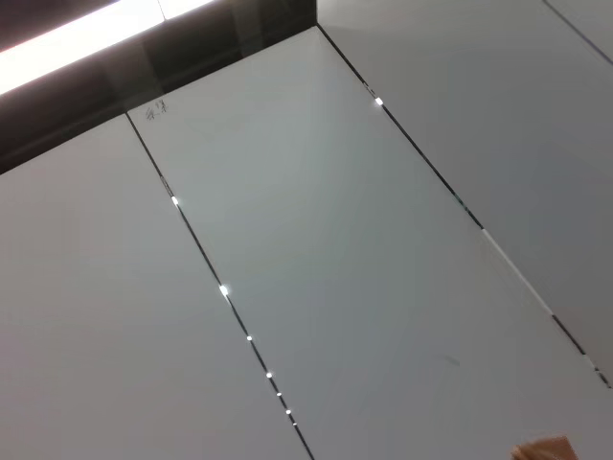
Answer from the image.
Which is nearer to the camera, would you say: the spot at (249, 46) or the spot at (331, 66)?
The spot at (331, 66).

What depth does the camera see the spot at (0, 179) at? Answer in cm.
96.2 cm.

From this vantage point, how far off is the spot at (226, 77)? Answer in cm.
102.7 cm.

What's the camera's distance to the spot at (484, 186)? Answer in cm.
84.8 cm.

